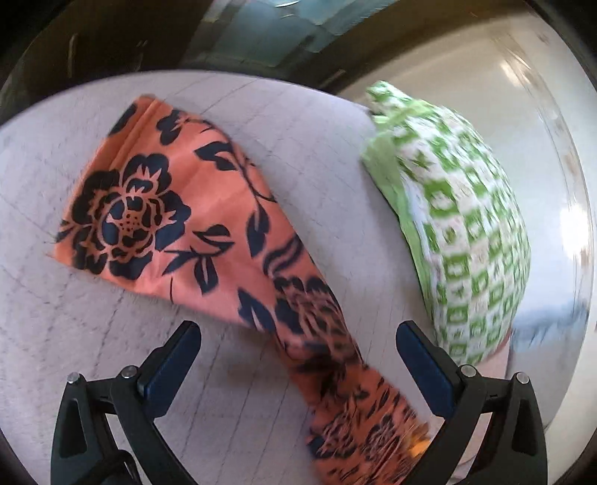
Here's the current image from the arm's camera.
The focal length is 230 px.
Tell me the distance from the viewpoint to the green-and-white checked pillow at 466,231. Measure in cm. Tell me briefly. Along the camera's viewing axis, the green-and-white checked pillow at 466,231 is 24.2 cm out.
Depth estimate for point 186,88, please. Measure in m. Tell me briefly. From where the picture was taken, point 186,88 is about 0.157 m away.
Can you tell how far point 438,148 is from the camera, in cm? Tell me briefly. The distance from the camera to point 438,148 is 21.9 cm.
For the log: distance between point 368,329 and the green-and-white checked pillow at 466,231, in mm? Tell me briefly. The straight-line distance between point 368,329 and the green-and-white checked pillow at 466,231 is 183 mm.
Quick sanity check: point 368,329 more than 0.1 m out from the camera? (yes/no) yes
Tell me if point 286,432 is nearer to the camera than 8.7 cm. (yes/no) no
